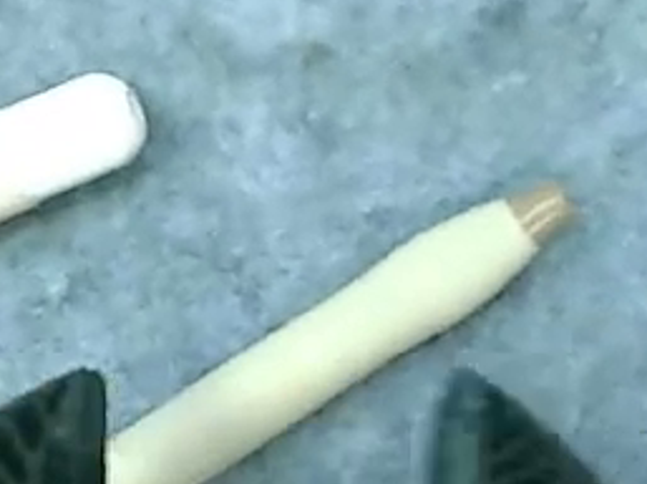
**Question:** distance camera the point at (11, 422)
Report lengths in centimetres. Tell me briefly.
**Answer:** Close to 11.5 cm.

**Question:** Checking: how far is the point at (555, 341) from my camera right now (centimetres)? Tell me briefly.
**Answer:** Somewhere near 14.6 cm.

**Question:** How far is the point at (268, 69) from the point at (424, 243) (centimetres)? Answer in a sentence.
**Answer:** That's roughly 2.8 cm.

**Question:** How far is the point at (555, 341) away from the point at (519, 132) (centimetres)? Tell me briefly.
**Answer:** Looks like 2.8 cm.

